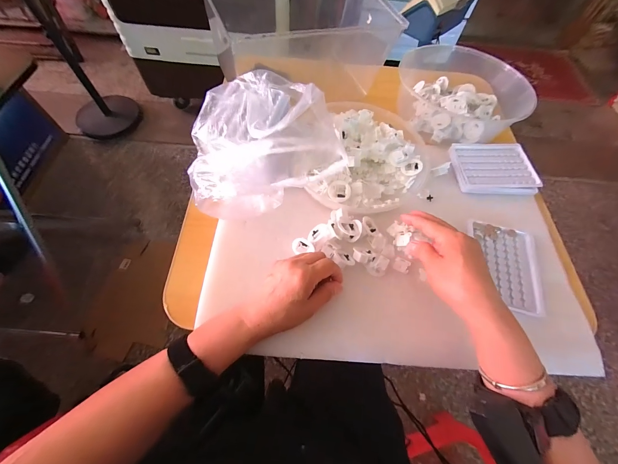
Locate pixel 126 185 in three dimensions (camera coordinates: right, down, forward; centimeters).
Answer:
(-85.1, -21.4, 126.5)

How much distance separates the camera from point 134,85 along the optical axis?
4.903 feet

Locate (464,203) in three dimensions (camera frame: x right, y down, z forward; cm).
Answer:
(24.5, -4.5, 42.7)

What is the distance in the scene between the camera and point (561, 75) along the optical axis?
1705mm

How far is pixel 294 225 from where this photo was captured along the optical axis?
0.401 m

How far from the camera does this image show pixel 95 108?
4.444ft

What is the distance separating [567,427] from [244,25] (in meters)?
0.720

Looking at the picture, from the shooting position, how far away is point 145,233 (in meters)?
1.177

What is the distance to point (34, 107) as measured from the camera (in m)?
1.123

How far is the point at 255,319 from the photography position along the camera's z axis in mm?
296

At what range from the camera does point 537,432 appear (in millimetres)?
225

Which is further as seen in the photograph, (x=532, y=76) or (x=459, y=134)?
(x=532, y=76)

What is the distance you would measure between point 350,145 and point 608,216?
1642mm

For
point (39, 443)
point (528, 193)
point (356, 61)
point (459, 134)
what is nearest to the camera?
point (39, 443)

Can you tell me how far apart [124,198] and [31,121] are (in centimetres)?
42.8

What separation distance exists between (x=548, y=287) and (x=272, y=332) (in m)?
0.384

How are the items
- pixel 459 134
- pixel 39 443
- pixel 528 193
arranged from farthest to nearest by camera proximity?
pixel 459 134, pixel 528 193, pixel 39 443

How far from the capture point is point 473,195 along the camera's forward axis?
0.436 m

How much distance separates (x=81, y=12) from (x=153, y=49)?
1.065m

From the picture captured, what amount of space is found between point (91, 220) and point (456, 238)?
139.6cm

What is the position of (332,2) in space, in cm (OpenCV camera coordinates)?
(4.8, -45.4, 53.9)

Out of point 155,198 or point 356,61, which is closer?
point 356,61

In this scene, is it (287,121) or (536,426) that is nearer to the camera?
(536,426)
